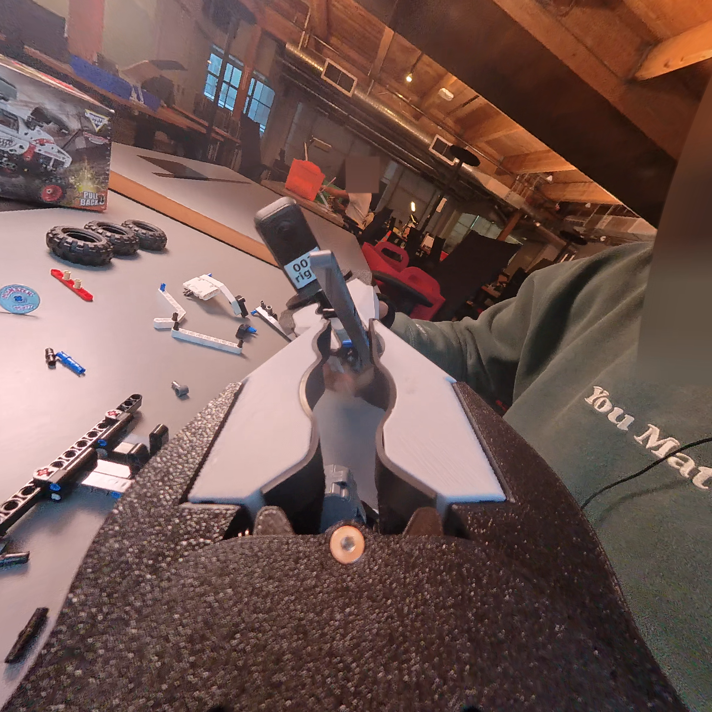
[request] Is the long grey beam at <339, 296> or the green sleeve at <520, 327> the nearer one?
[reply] The long grey beam.
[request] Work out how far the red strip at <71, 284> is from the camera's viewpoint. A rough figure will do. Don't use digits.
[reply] Two hundred ninety-seven millimetres.
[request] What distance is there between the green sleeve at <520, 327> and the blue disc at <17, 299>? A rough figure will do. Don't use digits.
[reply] Five hundred eighteen millimetres.
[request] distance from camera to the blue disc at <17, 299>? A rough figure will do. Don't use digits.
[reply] Two hundred forty-two millimetres.
